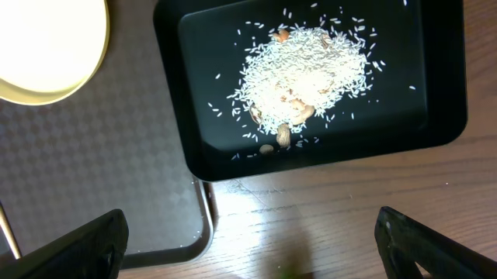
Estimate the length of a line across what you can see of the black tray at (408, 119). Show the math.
True size ≈ 28.2 cm
Opposite edges: (171, 91), (465, 78)
Size in the image = √((465 - 171)² + (91 - 78)²) = 294 px
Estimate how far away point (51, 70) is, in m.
0.289
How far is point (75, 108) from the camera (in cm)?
29.6
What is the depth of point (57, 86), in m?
0.291
